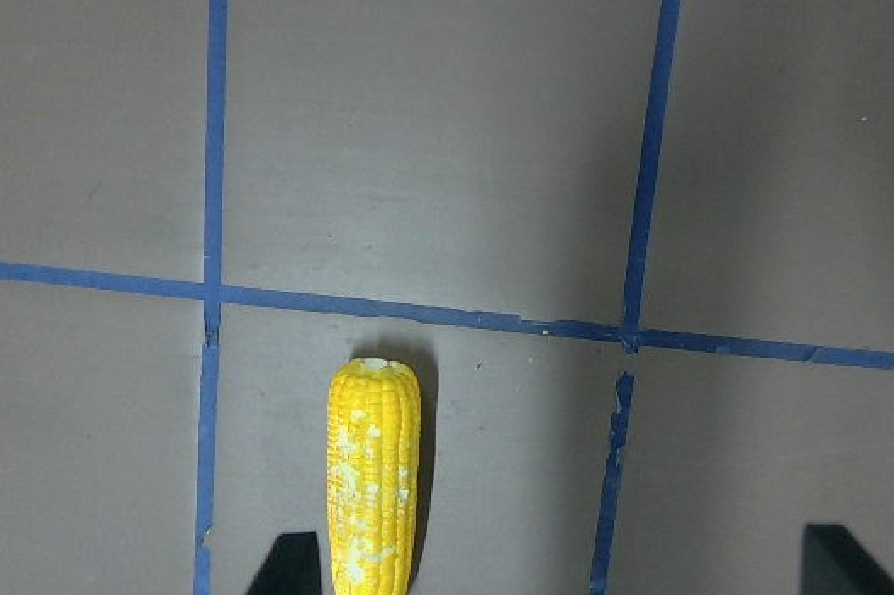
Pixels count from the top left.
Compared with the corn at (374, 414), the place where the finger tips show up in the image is lower.
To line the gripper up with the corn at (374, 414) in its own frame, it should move 76 mm to the left and 47 mm down.
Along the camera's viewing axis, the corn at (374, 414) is 407 mm out.
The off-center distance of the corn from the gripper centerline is 76 mm to the left.
